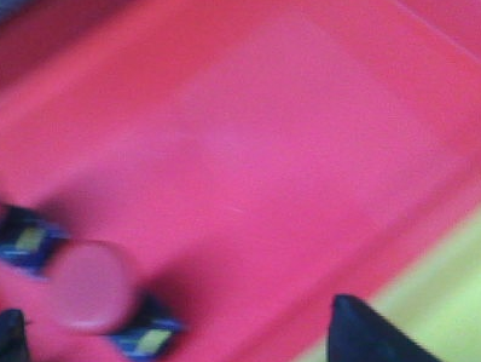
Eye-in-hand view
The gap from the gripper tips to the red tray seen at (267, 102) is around 243 mm.
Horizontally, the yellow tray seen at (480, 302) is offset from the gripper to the right.
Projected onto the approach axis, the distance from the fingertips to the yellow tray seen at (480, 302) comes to 138 mm.
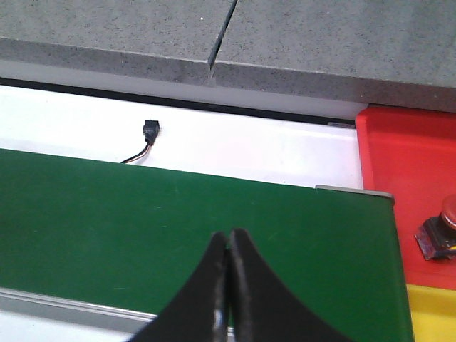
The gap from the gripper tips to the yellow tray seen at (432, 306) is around 317 mm.
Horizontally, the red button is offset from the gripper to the right.
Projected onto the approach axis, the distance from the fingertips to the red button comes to 209 mm.
